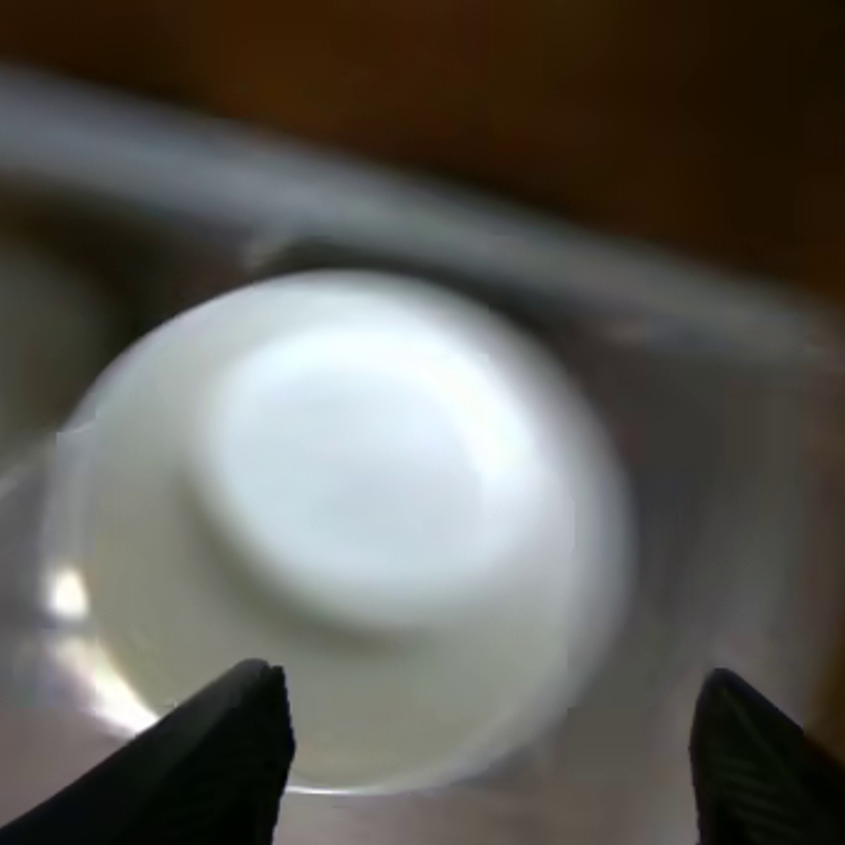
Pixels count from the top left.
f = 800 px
- How far do the arm's fingertips sit from the white bowl seen at x=347, y=521 in cm? Just the number.
= 15
